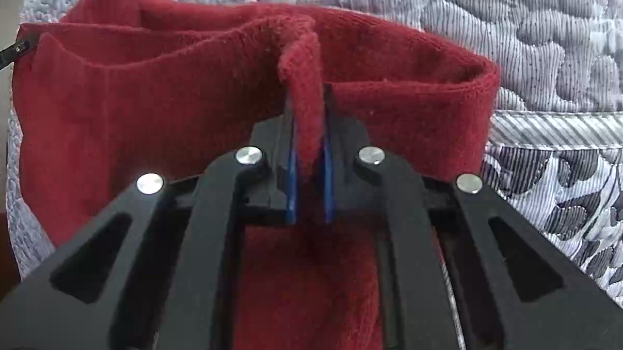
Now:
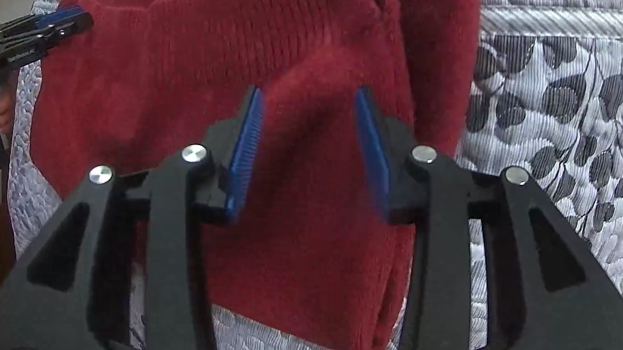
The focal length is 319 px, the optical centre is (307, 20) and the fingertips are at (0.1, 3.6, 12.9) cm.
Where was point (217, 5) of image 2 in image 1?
[166, 86]
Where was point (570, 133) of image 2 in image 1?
[572, 246]
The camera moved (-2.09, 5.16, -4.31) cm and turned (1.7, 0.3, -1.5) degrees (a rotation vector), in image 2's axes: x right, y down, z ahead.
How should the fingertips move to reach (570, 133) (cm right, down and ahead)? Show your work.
Match in image 1: (572, 246)
Lens distortion: too large to triangulate
Depth by eye ~ 12.0 cm
Right of the camera ~ 14.2 cm
Down from the camera ~ 6.1 cm
Offset = (right, down, depth) - fingertips = (14.2, 6.1, 12.0) - (0.1, 3.6, 12.9) = (14.1, 2.5, -0.9) cm
Between the fingers? no
